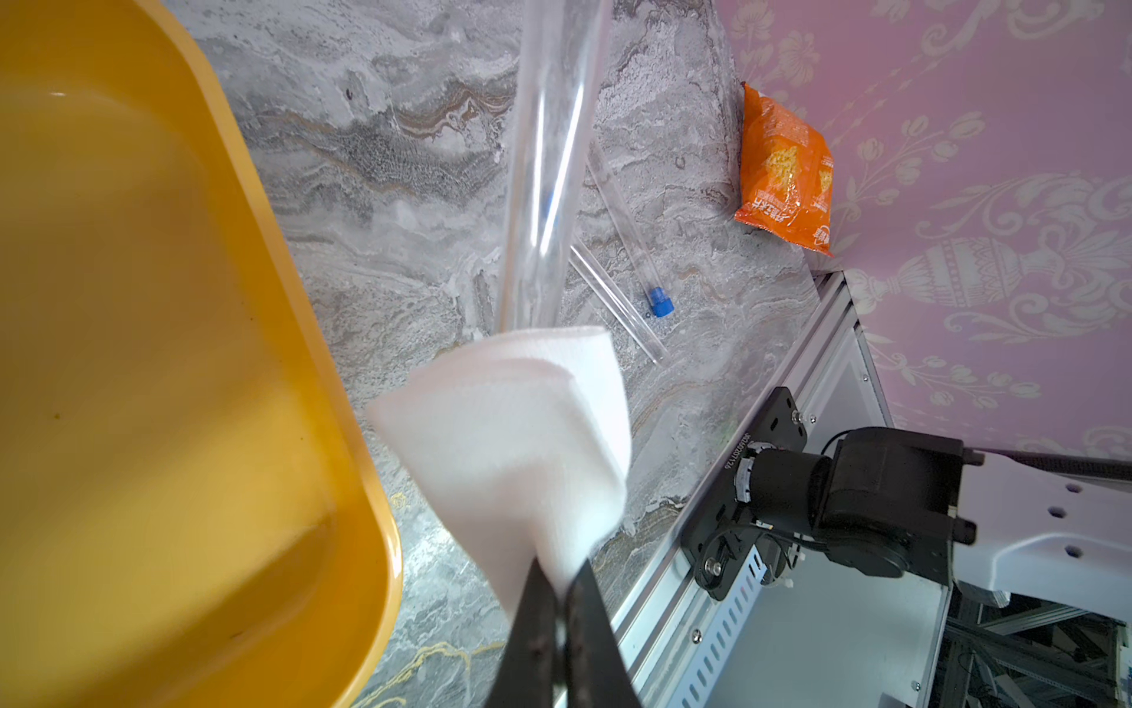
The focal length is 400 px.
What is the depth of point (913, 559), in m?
0.24
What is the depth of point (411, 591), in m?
0.21
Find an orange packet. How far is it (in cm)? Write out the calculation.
Position in the image: (785, 177)
Edge pixels: (740, 165), (833, 171)
Apparent size = √((833 - 740)² + (171 - 165)²) = 93 px
True size ≈ 9.3 cm
Depth = focal length × true size / apparent size = 400 × 9.3 / 93 = 40.0 cm
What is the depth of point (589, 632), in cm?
7.0
